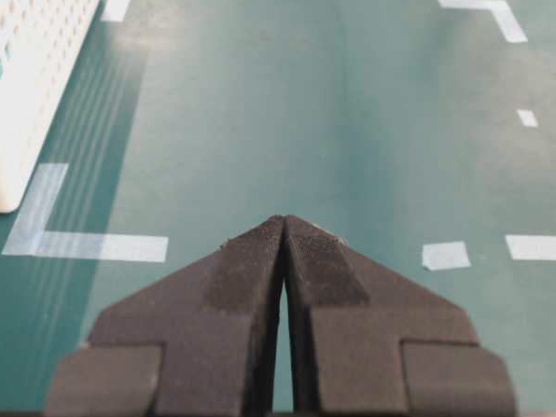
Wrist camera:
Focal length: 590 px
Q: Looking at this photo, what's the depth of the spot at pixel (535, 37)?
A: 51.4 centimeters
Q: How far is the spot at pixel (407, 243) from me, looking through this camera?
A: 34.5 centimeters
Q: Is the spot at pixel (508, 335) nearer to the camera than the spot at pixel (76, 22), or the other way round?
A: the spot at pixel (508, 335)
Q: Which is more close to camera, the spot at pixel (297, 158) or the spot at pixel (373, 60)?
A: the spot at pixel (297, 158)
Q: If you measured straight from the spot at pixel (508, 335) to the spot at pixel (370, 21) with a ruler, what would you get?
A: 31.0 centimeters
Q: For this image, is the spot at pixel (370, 21) less than 20 centimeters away from the camera? (Y/N)
A: N
Q: What is the true 3D distance from the spot at pixel (407, 243) to the spot at pixel (373, 60)?
A: 18.8 centimeters
Q: How long would a straight line from the spot at pixel (535, 37) to the spot at pixel (76, 22) be?
A: 38.0 centimeters
